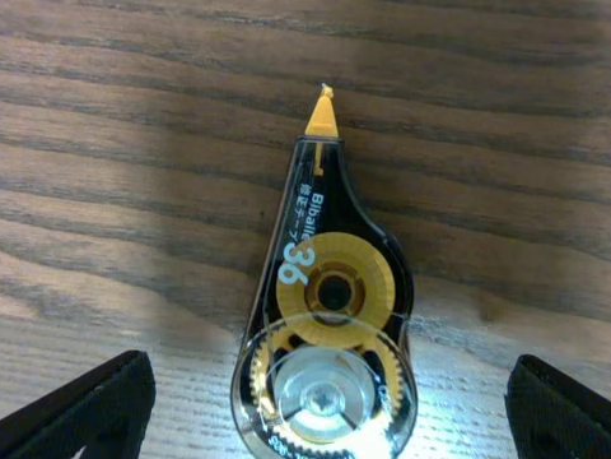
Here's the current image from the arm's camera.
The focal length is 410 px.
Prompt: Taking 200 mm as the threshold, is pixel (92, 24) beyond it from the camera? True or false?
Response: False.

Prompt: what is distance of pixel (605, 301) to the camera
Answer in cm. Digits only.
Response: 10.2

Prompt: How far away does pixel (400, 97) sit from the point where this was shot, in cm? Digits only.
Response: 10.3

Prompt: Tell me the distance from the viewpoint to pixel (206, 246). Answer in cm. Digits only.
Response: 11.5

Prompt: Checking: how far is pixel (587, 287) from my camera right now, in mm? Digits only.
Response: 103

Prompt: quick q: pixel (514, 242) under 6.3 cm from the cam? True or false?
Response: False.

